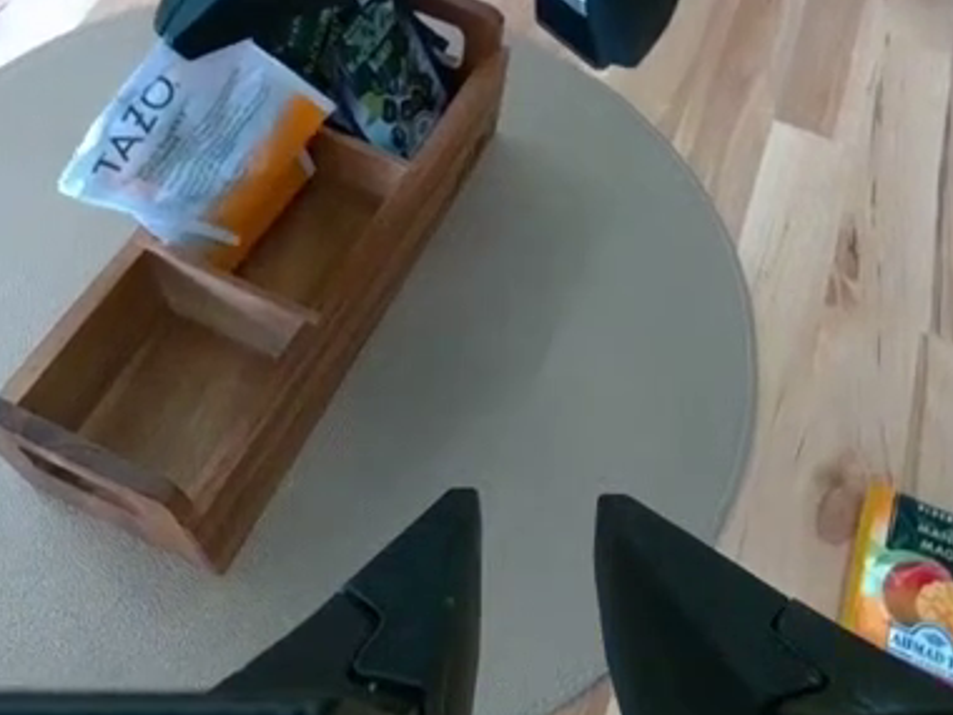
A person stands opposite the camera, facing it. Is 'reach left from the white-and-orange packet near (x=194, y=141)' the right advice for getting the dark packet near (x=377, y=66)?

Yes

Someone behind the camera has a finger on the white-and-orange packet near (x=194, y=141). Should I tell them to slide it left or right to reach the dark packet near (x=377, y=66)?

Right

